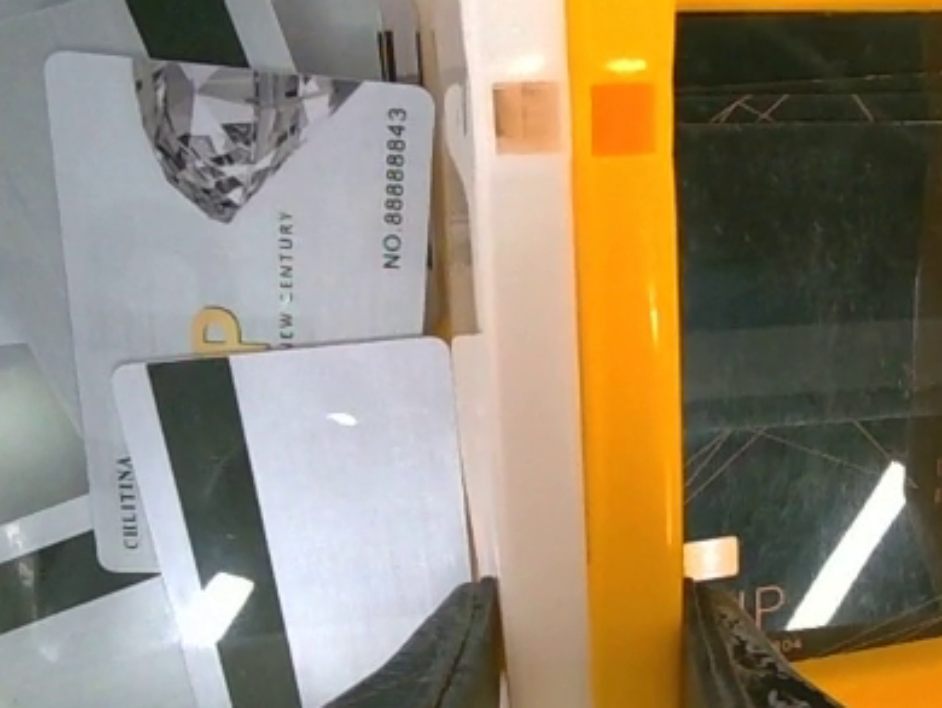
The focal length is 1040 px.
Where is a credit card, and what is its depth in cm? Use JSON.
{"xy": [240, 175], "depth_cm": 17.0}
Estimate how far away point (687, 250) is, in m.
0.184
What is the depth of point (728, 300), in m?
0.188
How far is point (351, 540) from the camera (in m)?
0.193
